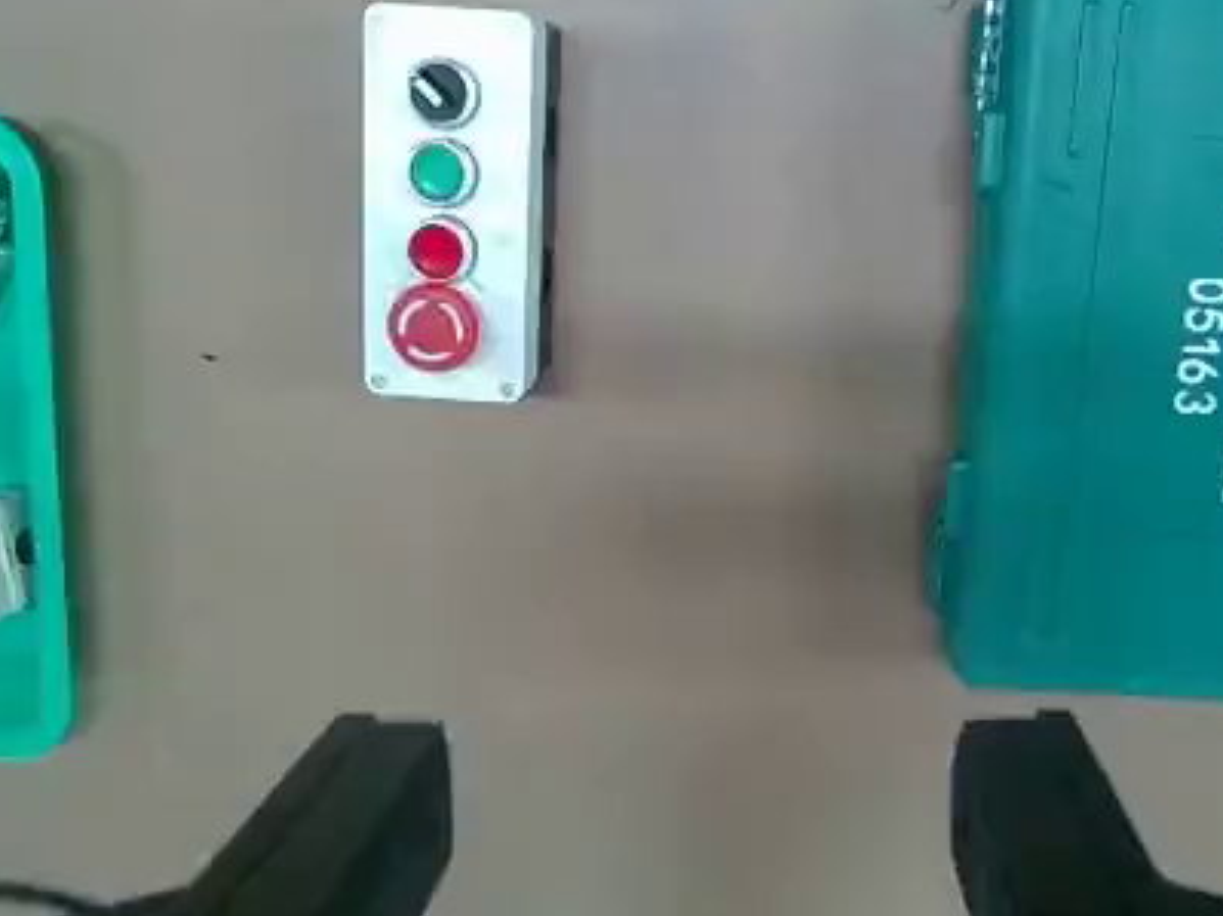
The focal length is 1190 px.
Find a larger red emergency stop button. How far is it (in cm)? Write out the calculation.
Pixel: (430, 320)
Endpoints: (387, 327), (476, 327)
Size in the image = 476 − 387 = 89 px
Real size ≈ 3.8 cm
Depth = focal length × real size / size in the image = 1190 × 3.8 / 89 = 50.8 cm
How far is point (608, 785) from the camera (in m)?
0.646
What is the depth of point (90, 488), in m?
0.611
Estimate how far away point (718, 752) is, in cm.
64.1
